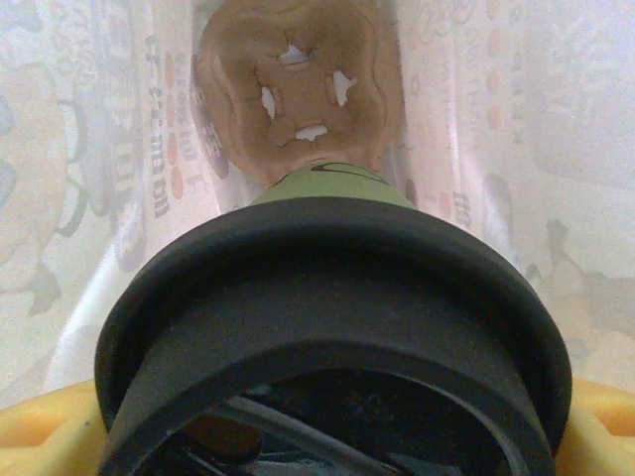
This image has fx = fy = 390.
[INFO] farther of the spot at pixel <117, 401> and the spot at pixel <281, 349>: the spot at pixel <117, 401>
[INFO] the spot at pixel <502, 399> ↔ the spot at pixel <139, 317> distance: 0.056 meters
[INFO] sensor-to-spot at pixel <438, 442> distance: 0.066 meters
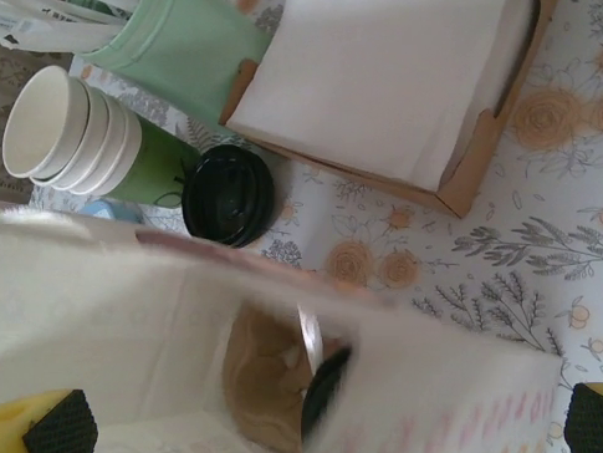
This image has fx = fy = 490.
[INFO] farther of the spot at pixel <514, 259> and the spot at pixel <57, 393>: the spot at pixel <514, 259>
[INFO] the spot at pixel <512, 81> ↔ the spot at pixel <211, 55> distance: 0.224 meters
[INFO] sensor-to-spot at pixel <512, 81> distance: 0.309 meters
